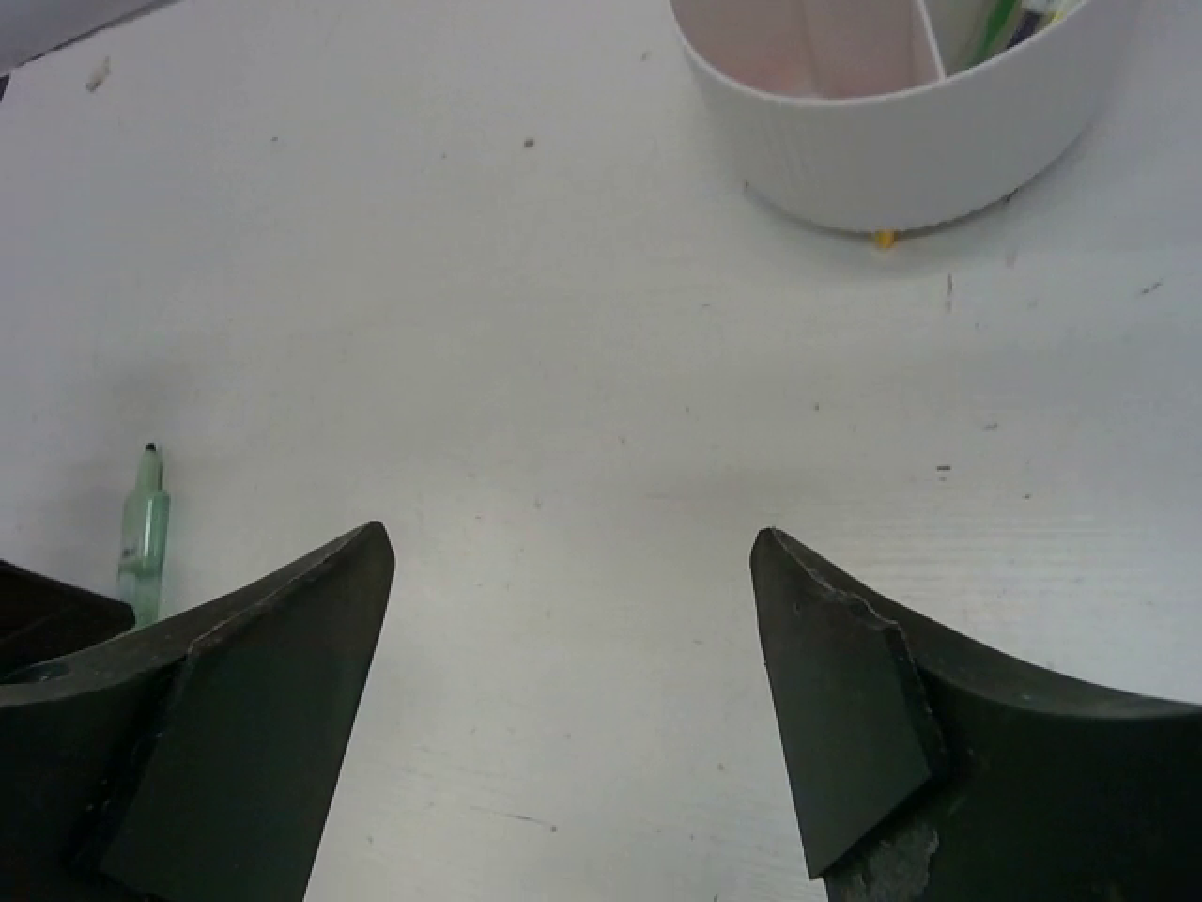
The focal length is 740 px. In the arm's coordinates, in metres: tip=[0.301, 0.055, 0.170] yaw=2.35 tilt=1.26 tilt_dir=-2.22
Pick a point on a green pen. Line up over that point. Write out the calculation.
Green pen: pixel (147, 506)
Where the gripper would land: (746, 629)
Error right in the image ~ -0.342 m
Error up in the image ~ 0.082 m
Image right, in the arm's axes = (cos(yaw), sin(yaw)) = (cos(2.35), sin(2.35)) = (-0.703, 0.711)
Image up, in the arm's axes = (-sin(yaw), cos(yaw)) = (-0.711, -0.703)
Move = error right * image right + error up * image up = -0.342 * (-0.703, 0.711) + 0.082 * (-0.711, -0.703) = (0.182, -0.301) m
Goal = tip + move = (0.301, 0.055) + (0.182, -0.301) = (0.483, -0.246) m
Length of the move = sqrt(0.182**2 + (-0.301)**2) = 0.352 m
Lined up already (within 0.02 m)? 0.352 >= 0.02, so no
